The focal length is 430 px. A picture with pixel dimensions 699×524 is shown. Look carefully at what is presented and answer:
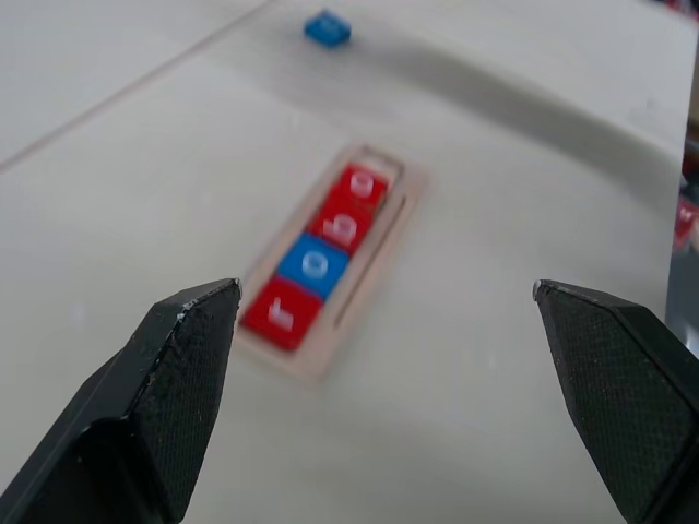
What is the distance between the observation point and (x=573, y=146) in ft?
1.15

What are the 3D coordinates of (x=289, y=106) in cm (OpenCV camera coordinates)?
(-4.2, -10.9, 29.6)

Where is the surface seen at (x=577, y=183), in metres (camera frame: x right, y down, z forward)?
(0.173, -0.061, 0.328)

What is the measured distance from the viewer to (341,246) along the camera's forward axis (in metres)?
0.24

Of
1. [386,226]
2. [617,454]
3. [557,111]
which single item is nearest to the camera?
[617,454]

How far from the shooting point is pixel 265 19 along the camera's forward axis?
34.9cm

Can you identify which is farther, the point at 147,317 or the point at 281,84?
the point at 281,84

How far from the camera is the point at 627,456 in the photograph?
69 millimetres

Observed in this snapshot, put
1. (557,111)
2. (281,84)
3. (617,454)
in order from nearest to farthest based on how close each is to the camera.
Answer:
(617,454) → (281,84) → (557,111)

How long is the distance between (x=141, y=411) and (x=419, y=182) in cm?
25.3

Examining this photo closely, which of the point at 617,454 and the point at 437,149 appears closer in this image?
the point at 617,454

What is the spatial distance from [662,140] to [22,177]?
493 mm

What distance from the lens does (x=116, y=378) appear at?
6.1 cm

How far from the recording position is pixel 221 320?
9.0cm

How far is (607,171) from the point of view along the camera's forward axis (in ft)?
1.13

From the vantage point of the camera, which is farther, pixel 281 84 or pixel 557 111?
pixel 557 111

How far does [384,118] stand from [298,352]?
0.19 m

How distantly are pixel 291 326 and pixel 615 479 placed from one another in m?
0.16

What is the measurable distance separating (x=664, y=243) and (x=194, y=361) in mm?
354

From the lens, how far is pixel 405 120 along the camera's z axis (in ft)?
1.04

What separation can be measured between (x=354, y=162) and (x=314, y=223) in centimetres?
6.0

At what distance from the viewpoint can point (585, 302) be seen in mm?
82

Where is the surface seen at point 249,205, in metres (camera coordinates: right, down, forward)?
(-0.057, -0.033, 0.244)
